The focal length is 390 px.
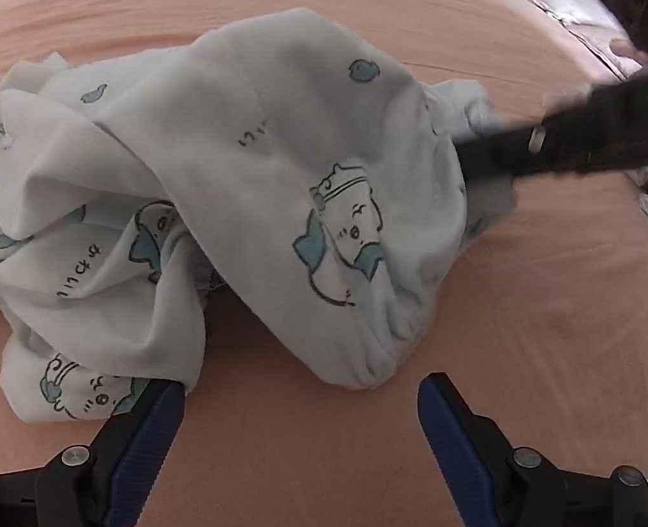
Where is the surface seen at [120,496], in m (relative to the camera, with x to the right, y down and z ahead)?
(-0.040, 0.046, 0.061)

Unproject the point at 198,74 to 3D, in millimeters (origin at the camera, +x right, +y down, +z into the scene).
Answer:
(-34, -53, 97)

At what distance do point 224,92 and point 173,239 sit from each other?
0.045 m

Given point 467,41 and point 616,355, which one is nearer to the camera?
point 616,355

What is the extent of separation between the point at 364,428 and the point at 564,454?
9.6 cm

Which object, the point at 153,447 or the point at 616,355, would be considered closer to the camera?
the point at 153,447

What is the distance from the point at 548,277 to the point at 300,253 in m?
0.150

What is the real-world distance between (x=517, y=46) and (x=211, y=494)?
1.716 feet

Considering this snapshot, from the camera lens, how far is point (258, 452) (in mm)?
120

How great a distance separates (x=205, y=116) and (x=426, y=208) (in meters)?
0.078

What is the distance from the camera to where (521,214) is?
0.693 feet

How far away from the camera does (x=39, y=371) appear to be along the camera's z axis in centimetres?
9.8

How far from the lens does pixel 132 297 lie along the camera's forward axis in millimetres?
108

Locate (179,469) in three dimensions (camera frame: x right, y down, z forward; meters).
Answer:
(-0.047, 0.068, 0.111)

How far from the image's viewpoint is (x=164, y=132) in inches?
3.70

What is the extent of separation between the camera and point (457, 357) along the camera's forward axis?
0.154 meters

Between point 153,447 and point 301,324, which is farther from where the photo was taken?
point 301,324

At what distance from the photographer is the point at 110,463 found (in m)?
0.065

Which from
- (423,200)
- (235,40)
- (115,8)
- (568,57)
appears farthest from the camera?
(568,57)

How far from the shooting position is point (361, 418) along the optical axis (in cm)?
13.4

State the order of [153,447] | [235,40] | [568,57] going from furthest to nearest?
[568,57] > [235,40] > [153,447]

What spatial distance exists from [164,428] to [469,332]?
0.418 feet

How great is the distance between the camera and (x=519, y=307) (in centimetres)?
17.5
